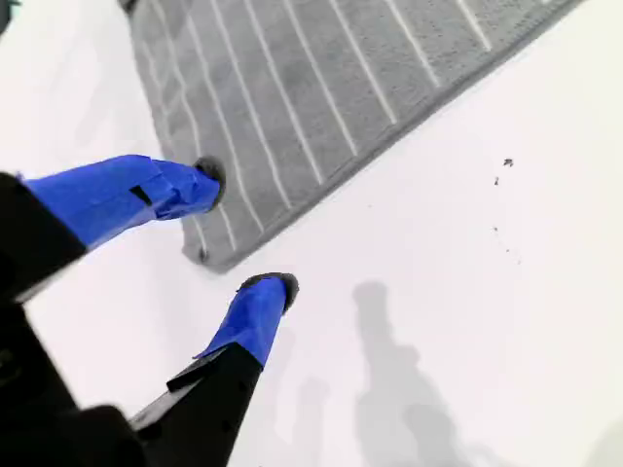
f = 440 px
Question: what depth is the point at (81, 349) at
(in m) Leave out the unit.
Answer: 0.324

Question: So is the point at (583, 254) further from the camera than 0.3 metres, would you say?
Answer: No.

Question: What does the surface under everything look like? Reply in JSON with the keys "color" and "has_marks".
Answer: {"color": "white", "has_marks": true}

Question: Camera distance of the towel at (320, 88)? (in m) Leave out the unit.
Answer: 0.224

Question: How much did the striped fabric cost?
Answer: Can't tell from the photo.

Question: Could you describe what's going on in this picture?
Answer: A gripper with blue-wrapped, dark-tipped fingers reaches in from the left, near a grey cloth with pale stripes. The cloth lies on a white surface that has a few small dark marks and some soft grey shadows on it.

